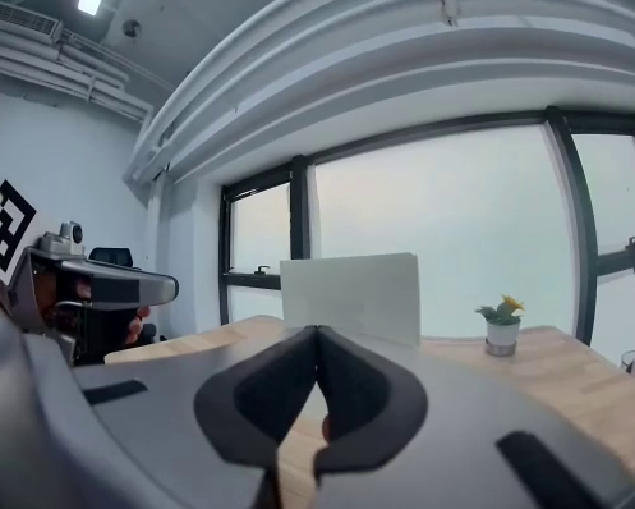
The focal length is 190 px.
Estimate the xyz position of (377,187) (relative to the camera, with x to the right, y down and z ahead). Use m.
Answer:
(0.370, -0.406, 1.104)

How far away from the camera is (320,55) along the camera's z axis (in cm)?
62.7

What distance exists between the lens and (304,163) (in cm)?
128.7

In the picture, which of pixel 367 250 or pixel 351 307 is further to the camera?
pixel 367 250

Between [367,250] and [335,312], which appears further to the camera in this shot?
[367,250]

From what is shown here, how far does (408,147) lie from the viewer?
3.265ft

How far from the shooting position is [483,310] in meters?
0.49

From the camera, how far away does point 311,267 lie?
12.67 inches

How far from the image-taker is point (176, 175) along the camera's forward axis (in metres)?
1.78

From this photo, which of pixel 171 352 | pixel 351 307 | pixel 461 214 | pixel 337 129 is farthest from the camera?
pixel 337 129

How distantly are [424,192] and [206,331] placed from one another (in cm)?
132.4

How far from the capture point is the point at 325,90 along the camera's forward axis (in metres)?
0.88

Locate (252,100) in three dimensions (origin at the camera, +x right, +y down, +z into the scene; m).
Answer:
(-0.412, -0.947, 0.943)

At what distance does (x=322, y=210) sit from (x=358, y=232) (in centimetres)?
30.2

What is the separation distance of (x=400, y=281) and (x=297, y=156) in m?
1.29

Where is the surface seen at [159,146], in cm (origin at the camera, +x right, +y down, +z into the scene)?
(-147.5, -95.4, 130.9)

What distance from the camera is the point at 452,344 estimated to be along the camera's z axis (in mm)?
563

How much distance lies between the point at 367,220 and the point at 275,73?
97.4 centimetres

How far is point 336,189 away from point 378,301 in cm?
109.0

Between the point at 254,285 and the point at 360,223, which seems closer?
the point at 360,223

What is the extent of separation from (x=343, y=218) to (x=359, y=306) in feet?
3.25

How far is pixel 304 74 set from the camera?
0.78 meters

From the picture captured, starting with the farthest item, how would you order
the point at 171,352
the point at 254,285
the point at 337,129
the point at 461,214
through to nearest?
the point at 254,285, the point at 337,129, the point at 461,214, the point at 171,352
